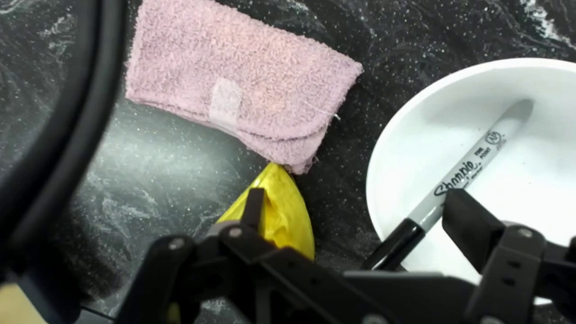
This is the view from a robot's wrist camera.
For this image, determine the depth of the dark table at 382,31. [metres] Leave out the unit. 0.189
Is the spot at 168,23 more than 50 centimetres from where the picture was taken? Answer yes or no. No
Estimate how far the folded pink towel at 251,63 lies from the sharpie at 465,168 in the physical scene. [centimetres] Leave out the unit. 13.0
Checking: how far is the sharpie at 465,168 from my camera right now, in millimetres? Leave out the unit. 166
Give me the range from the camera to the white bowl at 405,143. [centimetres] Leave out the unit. 17.5
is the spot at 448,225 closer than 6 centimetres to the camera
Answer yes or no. No
